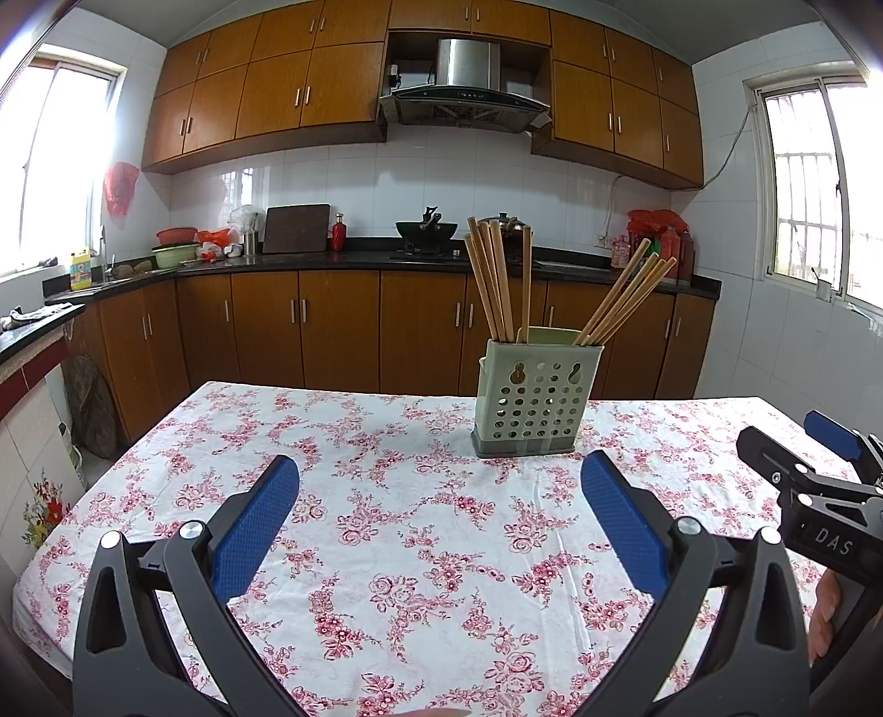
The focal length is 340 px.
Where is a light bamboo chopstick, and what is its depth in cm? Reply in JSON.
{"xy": [642, 274], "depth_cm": 28.8}
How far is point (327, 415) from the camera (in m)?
0.442
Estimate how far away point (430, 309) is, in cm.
149.9
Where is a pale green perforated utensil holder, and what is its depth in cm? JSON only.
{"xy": [535, 386], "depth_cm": 35.7}
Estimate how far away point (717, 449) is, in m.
0.385
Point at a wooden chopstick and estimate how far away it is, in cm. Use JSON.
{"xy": [495, 225], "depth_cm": 25.7}
